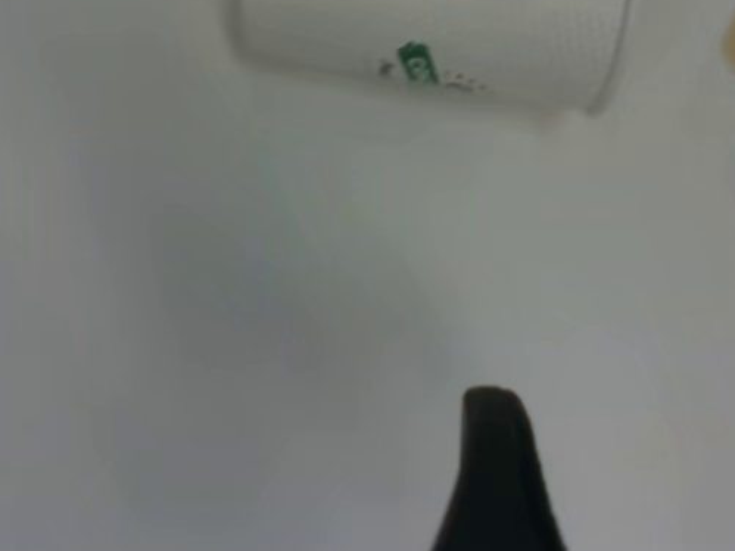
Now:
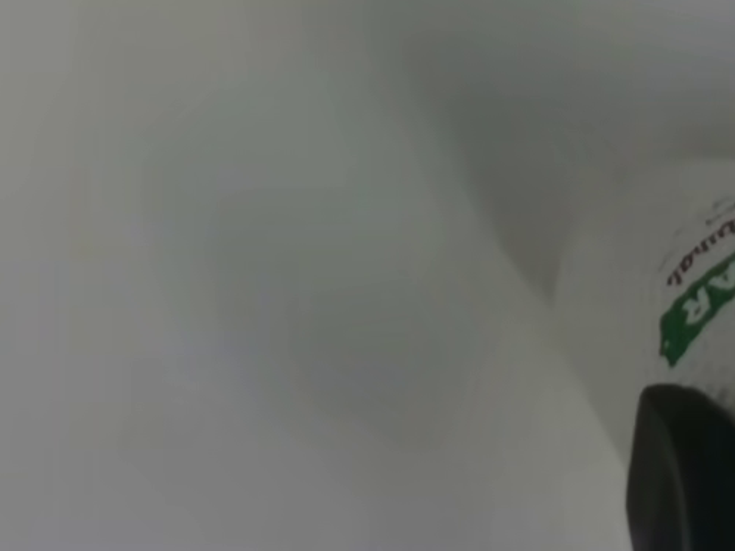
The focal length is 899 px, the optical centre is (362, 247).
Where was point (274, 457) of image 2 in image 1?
[248, 214]
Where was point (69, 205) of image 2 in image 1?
[86, 38]
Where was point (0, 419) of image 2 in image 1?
[30, 203]
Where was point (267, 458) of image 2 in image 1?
[242, 216]
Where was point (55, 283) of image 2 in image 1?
[75, 96]
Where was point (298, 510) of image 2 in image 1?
[267, 252]
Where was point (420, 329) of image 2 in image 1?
[348, 112]
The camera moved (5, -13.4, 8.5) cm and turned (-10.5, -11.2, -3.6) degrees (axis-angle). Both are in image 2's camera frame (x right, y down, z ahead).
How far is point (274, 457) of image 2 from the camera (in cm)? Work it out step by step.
Match in image 1: (248, 214)
Lens distortion: small
With the camera's turn undone = (248, 214) rotated by (10.5, 11.2, 3.6) degrees = (432, 45)
Parallax in y = 45 - 457 = -412 px
Pixels from centre = 45 - 247 = -202 px
Depth = (focal length × move down - pixels from centre × move ahead) / parallax = (899 × (-13.4) - (-202) × 8.5) / (-412) = (-12046.6 - (-1717)) / (-412) = -10329.6 / (-412) = 25.1 cm
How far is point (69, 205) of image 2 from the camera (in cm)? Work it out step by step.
Match in image 1: (86, 38)
Lens distortion: small
With the camera's turn undone = (86, 38) rotated by (10.5, 11.2, 3.6) degrees = (278, -146)
Parallax in y = -146 - 205 = -351 px
Pixels from centre = -146 - 247 = -393 px
Depth = (focal length × move down - pixels from centre × move ahead) / parallax = (899 × (-13.4) - (-393) × 8.5) / (-351) = (-12046.6 - (-3340.5)) / (-351) = -8706.1 / (-351) = 24.8 cm
